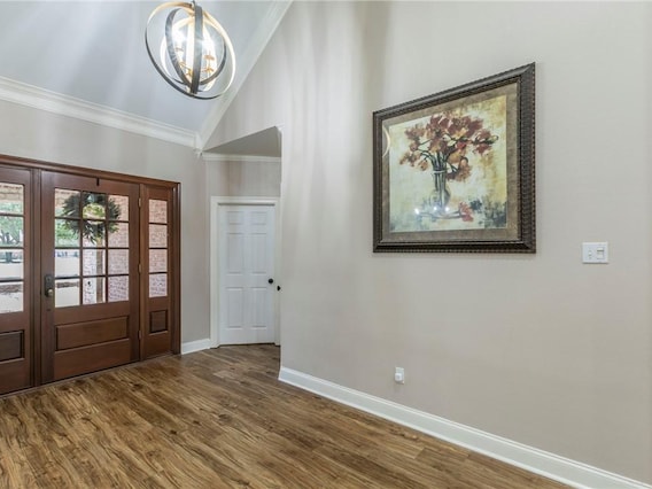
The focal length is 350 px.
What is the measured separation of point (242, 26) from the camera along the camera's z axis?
3.71 m

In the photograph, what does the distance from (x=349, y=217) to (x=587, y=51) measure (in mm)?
1892

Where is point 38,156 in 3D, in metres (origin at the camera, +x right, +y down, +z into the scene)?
(-2.78, -0.85, 3.41)

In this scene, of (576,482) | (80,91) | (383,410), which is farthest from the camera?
(80,91)

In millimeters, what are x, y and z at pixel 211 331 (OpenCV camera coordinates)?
(-1568, 1191, 4811)

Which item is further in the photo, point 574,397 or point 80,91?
point 80,91

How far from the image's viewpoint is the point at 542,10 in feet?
6.89

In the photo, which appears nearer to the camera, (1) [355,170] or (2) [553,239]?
(2) [553,239]

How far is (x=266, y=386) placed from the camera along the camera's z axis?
343 cm

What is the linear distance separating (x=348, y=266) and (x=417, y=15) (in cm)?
204

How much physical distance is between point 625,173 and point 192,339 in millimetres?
4665

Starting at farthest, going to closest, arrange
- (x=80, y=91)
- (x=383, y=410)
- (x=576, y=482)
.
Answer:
(x=80, y=91) > (x=383, y=410) > (x=576, y=482)

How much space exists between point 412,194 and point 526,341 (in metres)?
1.24

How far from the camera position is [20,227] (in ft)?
10.9

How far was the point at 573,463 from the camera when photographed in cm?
200

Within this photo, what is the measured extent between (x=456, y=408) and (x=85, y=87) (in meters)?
4.46

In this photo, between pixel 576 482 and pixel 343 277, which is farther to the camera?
pixel 343 277

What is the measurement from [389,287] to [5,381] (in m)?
3.59

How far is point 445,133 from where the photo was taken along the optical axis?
2.46 meters

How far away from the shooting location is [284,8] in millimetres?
3531

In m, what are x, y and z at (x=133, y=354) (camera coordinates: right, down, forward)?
(-2.25, 1.28, 4.11)

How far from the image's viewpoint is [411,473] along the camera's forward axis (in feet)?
6.90

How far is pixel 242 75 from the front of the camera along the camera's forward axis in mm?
4041
